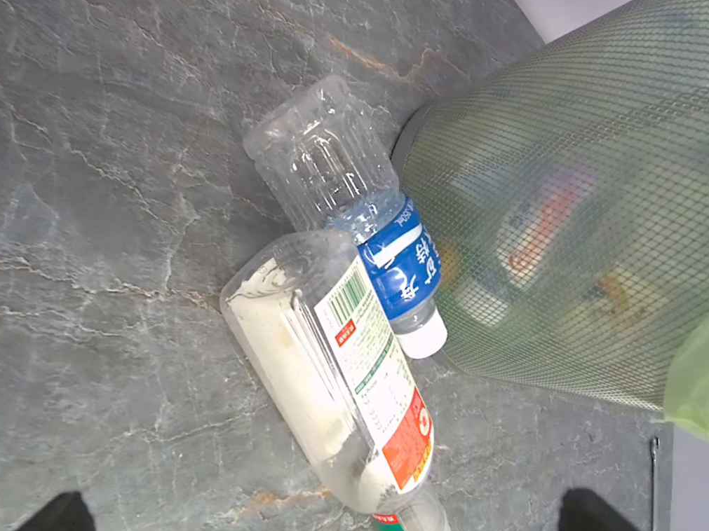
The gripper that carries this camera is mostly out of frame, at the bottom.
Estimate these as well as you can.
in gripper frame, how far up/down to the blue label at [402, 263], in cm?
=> down by 2.9 centimetres
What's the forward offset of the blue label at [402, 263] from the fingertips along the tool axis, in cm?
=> 15.8 centimetres
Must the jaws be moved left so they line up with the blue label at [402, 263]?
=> no
